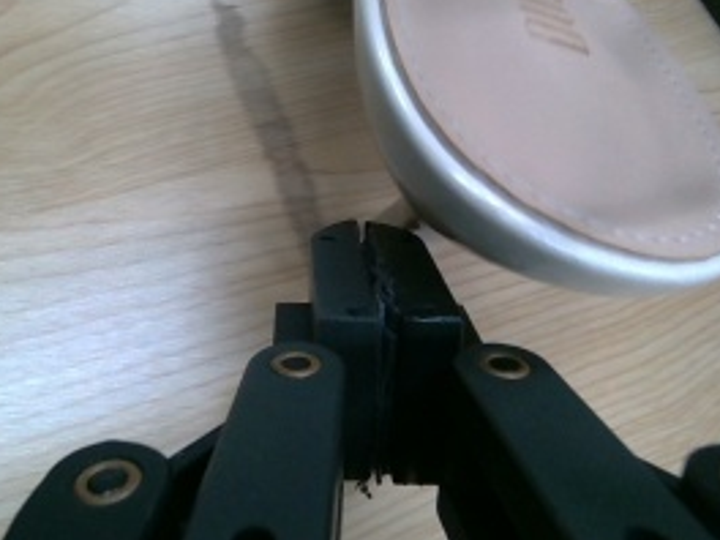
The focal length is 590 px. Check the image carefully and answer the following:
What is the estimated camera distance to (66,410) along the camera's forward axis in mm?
96

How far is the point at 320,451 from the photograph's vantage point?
6.0cm

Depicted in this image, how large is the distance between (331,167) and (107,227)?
0.164ft

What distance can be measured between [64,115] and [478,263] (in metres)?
0.095

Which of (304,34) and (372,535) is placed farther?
(304,34)

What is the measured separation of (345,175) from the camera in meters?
0.133

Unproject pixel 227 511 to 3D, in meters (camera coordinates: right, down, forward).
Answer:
(-0.012, 0.022, 0.052)

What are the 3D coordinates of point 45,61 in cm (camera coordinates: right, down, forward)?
(-6.5, -4.3, 11.5)

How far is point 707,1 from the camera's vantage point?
8.17 inches

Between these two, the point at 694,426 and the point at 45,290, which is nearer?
the point at 45,290

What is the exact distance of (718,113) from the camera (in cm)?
19.1

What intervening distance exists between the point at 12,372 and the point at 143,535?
6.0 cm

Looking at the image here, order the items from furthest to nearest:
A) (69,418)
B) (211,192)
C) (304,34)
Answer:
(304,34) → (211,192) → (69,418)

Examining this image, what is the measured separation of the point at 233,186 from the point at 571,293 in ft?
0.273

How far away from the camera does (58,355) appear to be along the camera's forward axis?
0.098m

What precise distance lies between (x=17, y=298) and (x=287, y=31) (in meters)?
0.087

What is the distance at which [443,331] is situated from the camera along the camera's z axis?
7.8 cm

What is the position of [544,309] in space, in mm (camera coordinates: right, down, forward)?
(42, 9, 141)

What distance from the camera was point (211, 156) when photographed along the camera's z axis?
0.401ft

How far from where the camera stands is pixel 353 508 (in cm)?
10.9

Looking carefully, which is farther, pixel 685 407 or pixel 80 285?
pixel 685 407

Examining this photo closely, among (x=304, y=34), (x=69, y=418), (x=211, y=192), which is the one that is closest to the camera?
(x=69, y=418)

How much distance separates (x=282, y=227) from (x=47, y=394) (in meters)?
0.055
